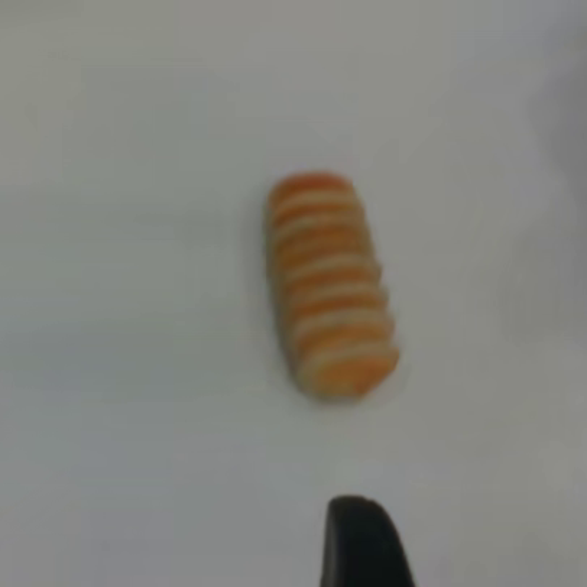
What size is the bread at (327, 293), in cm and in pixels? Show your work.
Real size: about 14.8 cm
Edges: (299, 174), (353, 399)
Size in the image = sqrt((353 - 299)^2 + (399 - 174)^2) = 231 px
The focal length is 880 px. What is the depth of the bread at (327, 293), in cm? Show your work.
Distance from the camera = focal length * real size / size in the image = 880 * 14.8 / 231 = 56.4 cm
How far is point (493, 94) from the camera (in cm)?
63.3
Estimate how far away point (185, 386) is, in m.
0.53
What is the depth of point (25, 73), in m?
0.62
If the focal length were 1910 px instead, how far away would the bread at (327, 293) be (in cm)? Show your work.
Distance from the camera = focal length * real size / size in the image = 1910 * 14.8 / 231 = 122.4 cm
